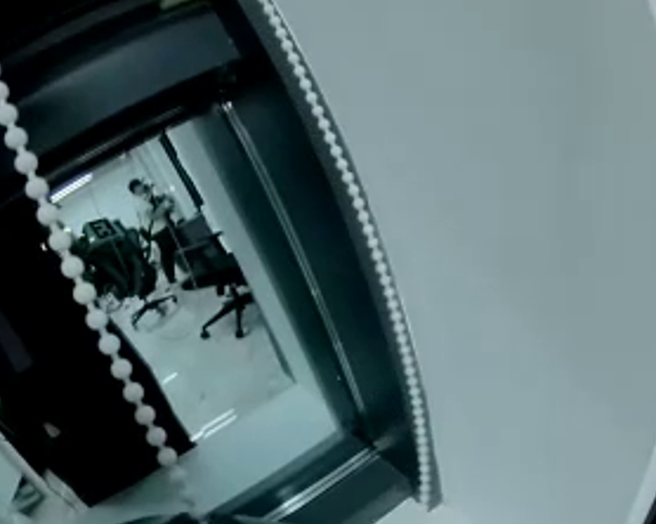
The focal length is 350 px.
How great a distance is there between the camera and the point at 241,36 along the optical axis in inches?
12.11

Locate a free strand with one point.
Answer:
(366, 220)

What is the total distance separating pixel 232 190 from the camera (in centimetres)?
50.7

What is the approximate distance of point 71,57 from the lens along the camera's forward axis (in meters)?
0.244

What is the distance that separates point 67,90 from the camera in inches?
9.59

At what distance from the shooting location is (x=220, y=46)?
314 millimetres

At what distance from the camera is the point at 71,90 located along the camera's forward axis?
24.6 cm

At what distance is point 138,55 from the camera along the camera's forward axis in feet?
0.901

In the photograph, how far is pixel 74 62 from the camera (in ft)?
0.805

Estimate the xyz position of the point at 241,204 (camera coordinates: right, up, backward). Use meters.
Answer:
(-0.119, 0.086, -0.511)

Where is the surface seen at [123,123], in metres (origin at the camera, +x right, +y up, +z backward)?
(-0.181, 0.141, -0.300)
